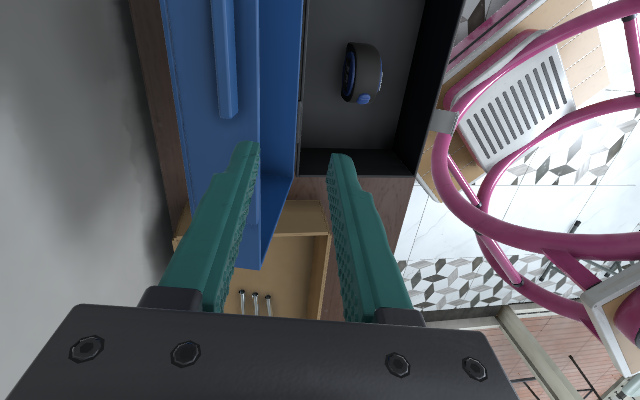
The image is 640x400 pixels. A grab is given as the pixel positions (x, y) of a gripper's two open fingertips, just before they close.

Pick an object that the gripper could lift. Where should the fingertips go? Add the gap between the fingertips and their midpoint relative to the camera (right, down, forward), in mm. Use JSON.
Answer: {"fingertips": [[351, 38], [369, 107]], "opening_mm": 90, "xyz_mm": [53, -162, 414]}

